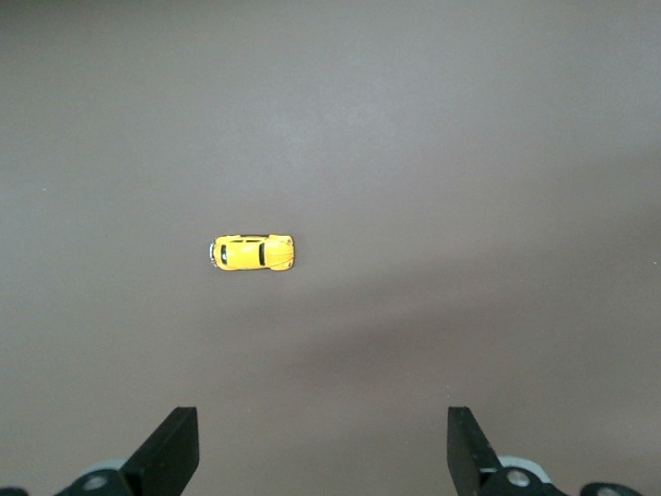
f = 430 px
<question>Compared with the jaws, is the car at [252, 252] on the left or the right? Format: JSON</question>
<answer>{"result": "left"}</answer>
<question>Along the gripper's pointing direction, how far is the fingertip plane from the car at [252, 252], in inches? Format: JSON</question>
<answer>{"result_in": 15.3}</answer>
